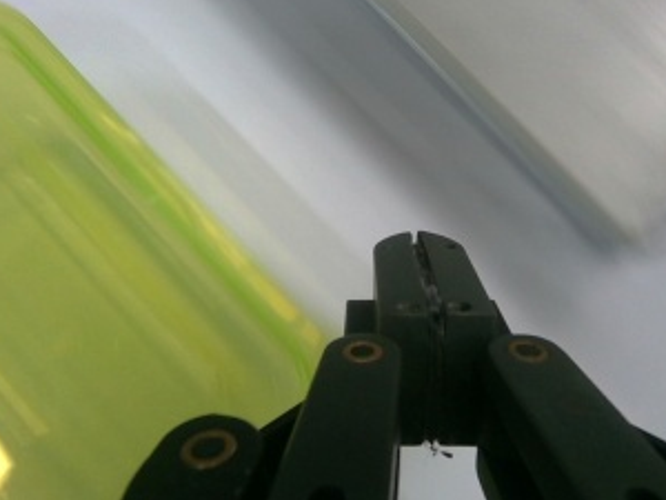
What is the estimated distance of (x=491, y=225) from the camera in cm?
17.8

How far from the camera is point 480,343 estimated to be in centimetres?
7.8

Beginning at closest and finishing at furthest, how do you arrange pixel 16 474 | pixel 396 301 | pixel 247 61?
pixel 396 301 → pixel 16 474 → pixel 247 61

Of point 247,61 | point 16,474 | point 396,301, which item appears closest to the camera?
point 396,301

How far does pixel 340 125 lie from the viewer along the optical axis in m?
0.186

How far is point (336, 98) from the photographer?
0.620ft

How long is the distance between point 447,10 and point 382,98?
1.67 inches

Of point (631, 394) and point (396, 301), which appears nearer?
point (396, 301)

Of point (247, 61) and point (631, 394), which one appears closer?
point (631, 394)

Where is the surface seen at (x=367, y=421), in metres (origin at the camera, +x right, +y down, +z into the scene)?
(0.004, 0.021, 0.059)

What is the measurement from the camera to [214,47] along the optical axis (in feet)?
0.629

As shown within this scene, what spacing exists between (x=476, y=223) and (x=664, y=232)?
0.076 meters

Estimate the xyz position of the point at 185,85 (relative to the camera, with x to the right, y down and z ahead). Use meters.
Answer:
(-0.055, -0.062, 0.187)

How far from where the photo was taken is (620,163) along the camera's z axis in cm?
17.0

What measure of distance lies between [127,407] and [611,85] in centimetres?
20.3

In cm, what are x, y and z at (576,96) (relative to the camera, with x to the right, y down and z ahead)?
(9.3, -5.9, 17.6)

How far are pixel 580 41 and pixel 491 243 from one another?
8.9 cm

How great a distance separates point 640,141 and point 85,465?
214 millimetres

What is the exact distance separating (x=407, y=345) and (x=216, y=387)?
9.1 cm

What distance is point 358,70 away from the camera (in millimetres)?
192

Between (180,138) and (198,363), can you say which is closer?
(198,363)

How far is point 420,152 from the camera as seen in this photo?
18.5 centimetres

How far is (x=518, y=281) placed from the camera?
0.569 ft
